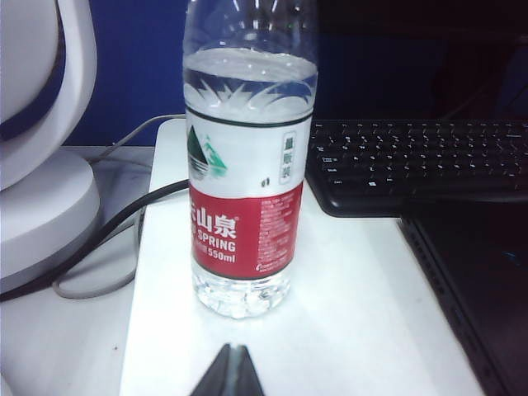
How far should the end effector advance along its axis to be level with the laptop at column 487, row 289 (inches)? Reply in plain English. The laptop at column 487, row 289 lies ahead of the gripper tips, along the gripper axis, by 4.1in.
How far would my fingertips travel in a straight line to get to the white rounded stand at column 41, row 207 (inches)? Reply in plain English. The white rounded stand at column 41, row 207 is located 9.0in from the end effector's fingertips.
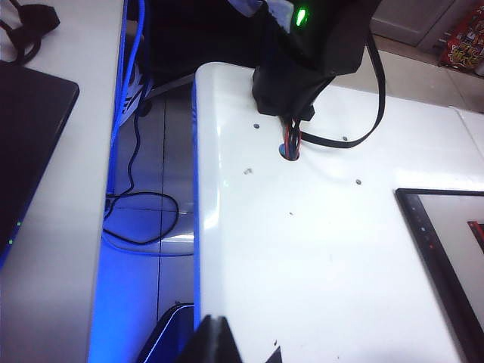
How far should the end effector advance along its axis to be level with the laptop at column 31, row 144 (inches)? Reply in plain English. The laptop at column 31, row 144 lies ahead of the gripper tips, along the gripper axis, by 3.4in.
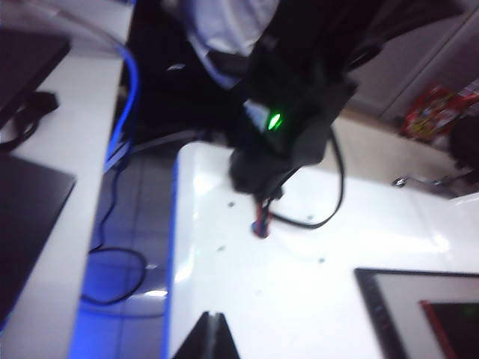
How far should the end effector advance along its axis to be level with the green light at column 274, row 120 (inches)? Reply in plain English. The green light at column 274, row 120 lies ahead of the gripper tips, along the gripper axis, by 7.5in.
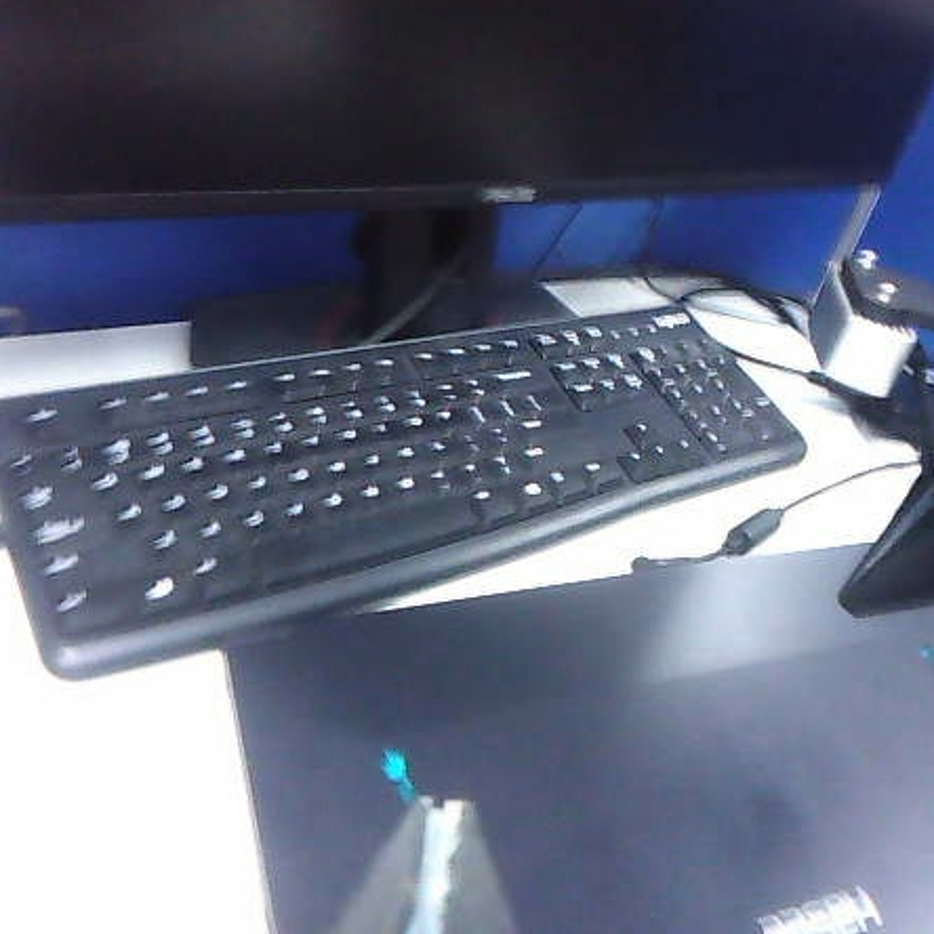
How far should the end effector advance along its axis to be level with the lid at column 684, row 766 (inches)? Reply in plain English. The lid at column 684, row 766 lies ahead of the gripper tips, along the gripper axis, by 7.9in.
